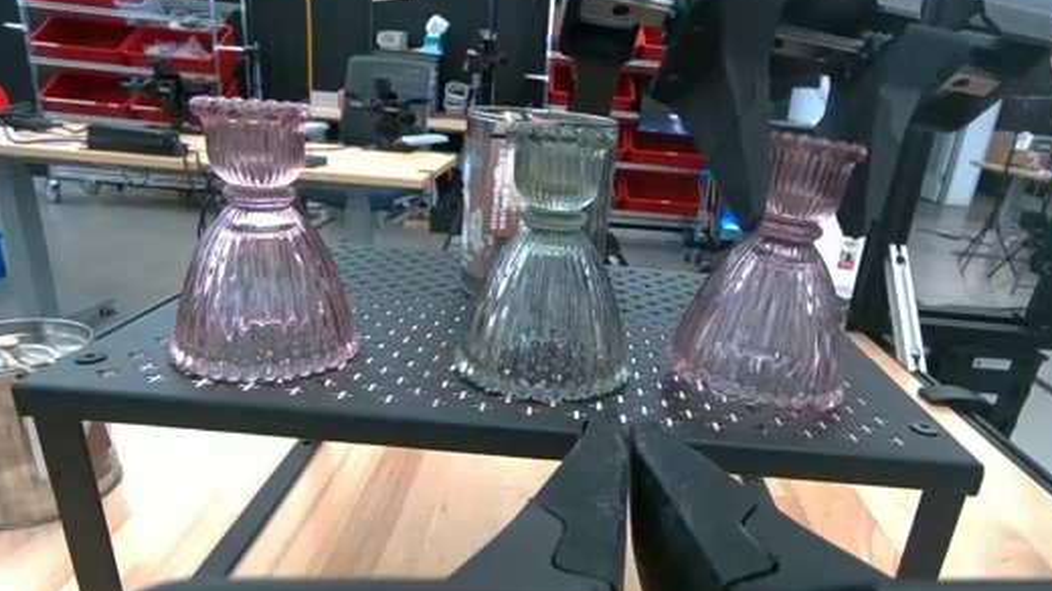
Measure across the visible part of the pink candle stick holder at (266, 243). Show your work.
True span ≈ 9.3 cm
Edge pixels: (260, 381), (286, 103)
Span in the image = √((286 - 260)² + (381 - 103)²) = 279 px
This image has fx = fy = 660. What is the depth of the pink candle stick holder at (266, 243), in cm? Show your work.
Depth = focal length · true span / span in the image = 660 · 9.3 / 279 = 22.0 cm
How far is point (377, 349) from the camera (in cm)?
25.7
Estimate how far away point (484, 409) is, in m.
0.218
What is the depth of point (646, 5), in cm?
24.8
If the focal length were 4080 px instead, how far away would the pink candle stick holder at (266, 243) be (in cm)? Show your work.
Depth = focal length · true span / span in the image = 4080 · 9.3 / 279 = 136.0 cm
